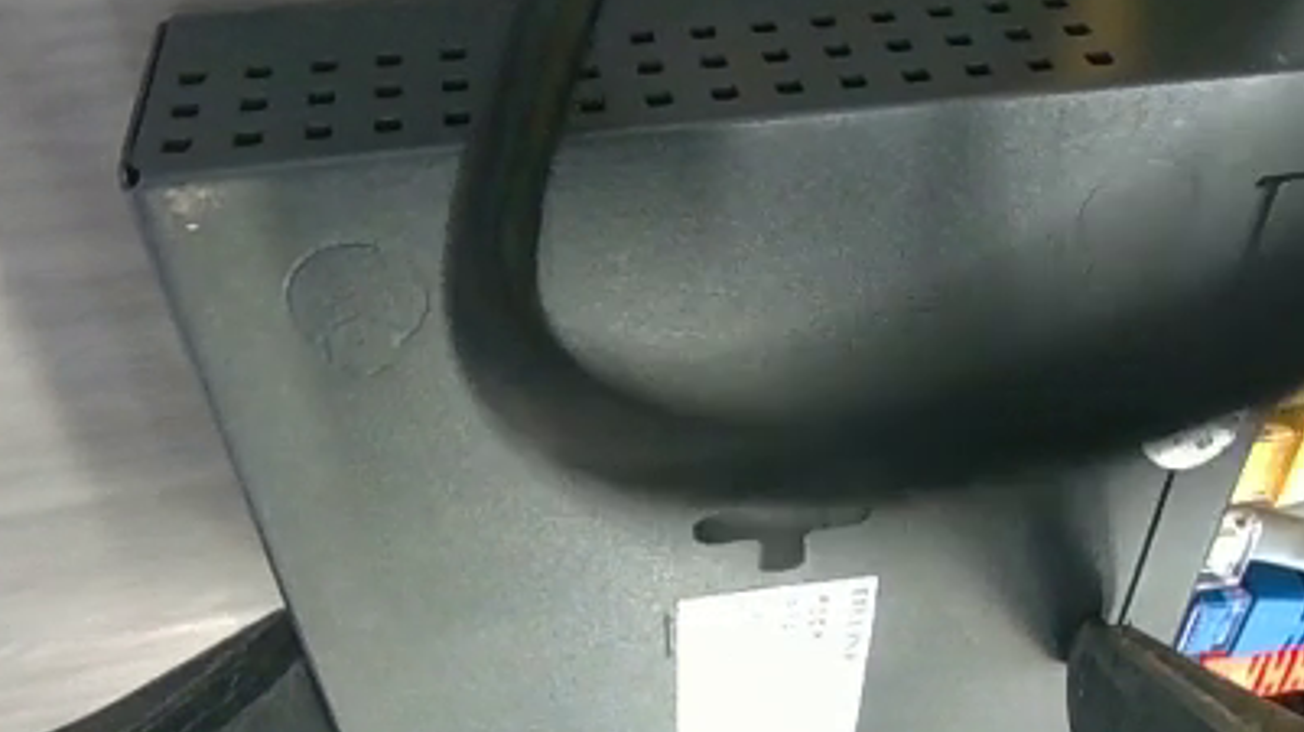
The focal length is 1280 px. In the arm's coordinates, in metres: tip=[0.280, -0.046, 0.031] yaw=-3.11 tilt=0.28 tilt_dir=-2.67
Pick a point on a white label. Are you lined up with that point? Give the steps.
White label: at (772, 662)
Spot straight below the gripper: (705, 632)
Gap right in the picture: about 0.006 m
Gap up in the picture: about 0.003 m
Picture right, in the arm's axes = (cos(yaw), sin(yaw)) = (cos(-3.11), sin(-3.11)) = (-1.000, -0.032)
Picture up, in the arm's axes = (-sin(yaw), cos(yaw)) = (0.032, -1.000)
Move = gap right * picture right + gap up * picture up = 0.006 * (-1.000, -0.032) + 0.003 * (0.032, -1.000) = (-0.006, -0.003) m
New position = tip + move = (0.280, -0.046) + (-0.006, -0.003) = (0.274, -0.049) m
Length of the move = sqrt((-0.006)^2 + (-0.003)^2) = 0.007 m
Lined up (within 0.02 m)? 0.007 < 0.02, so yes
